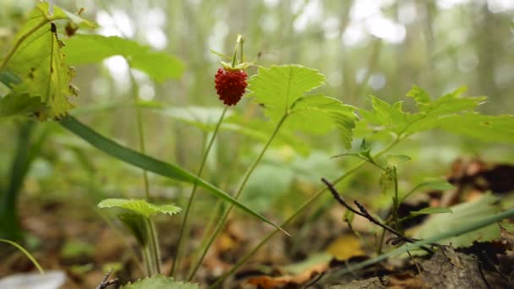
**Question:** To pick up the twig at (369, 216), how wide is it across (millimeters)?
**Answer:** 2 mm

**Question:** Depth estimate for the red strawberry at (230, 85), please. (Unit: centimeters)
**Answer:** 14.5 cm

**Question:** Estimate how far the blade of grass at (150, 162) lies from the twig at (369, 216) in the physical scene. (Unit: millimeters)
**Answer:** 88 mm

